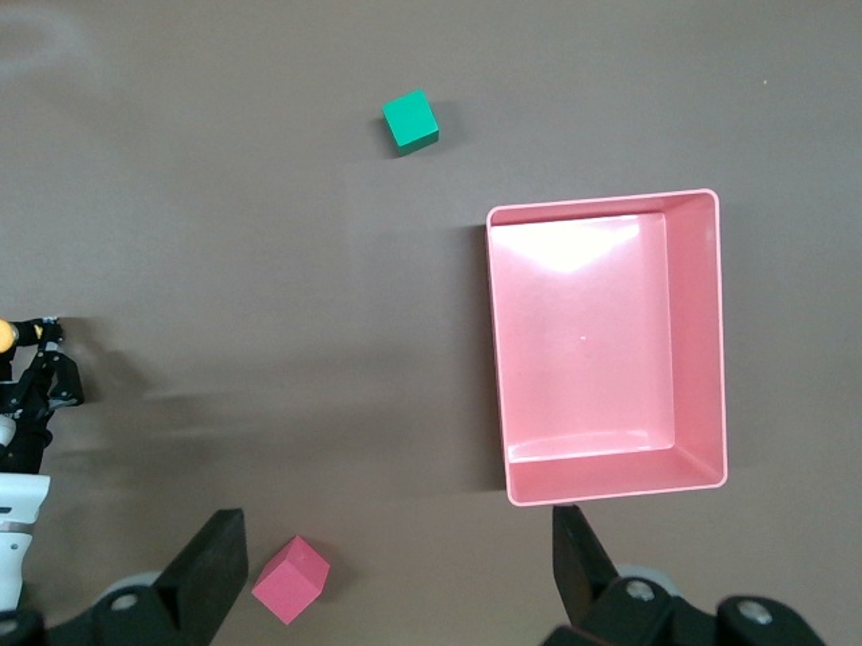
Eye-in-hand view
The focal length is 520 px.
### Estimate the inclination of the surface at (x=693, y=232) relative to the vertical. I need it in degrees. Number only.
4

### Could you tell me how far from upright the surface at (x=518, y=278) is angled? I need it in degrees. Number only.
89

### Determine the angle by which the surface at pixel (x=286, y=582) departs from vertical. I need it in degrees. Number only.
88

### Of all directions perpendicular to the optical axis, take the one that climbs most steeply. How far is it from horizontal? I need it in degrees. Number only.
6

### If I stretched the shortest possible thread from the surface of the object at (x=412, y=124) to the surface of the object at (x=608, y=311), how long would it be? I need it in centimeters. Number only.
10.3

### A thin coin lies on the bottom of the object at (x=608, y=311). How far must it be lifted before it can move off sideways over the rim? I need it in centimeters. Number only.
9.2

